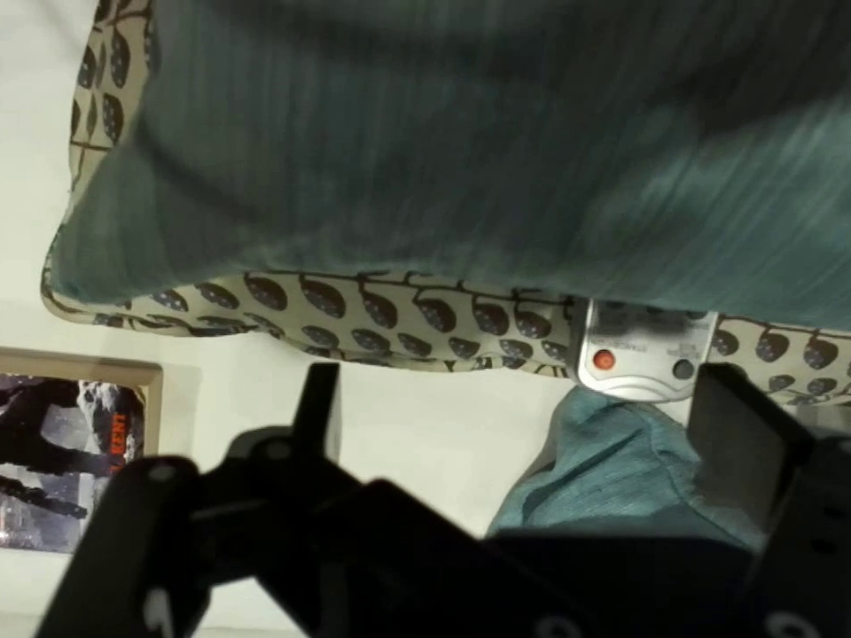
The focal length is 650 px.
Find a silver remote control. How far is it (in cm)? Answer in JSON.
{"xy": [643, 358], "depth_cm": 22.4}
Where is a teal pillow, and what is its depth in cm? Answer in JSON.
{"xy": [482, 167], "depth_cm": 11.8}
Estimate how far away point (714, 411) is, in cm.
14.8
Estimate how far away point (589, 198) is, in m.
0.123
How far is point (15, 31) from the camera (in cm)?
32.8
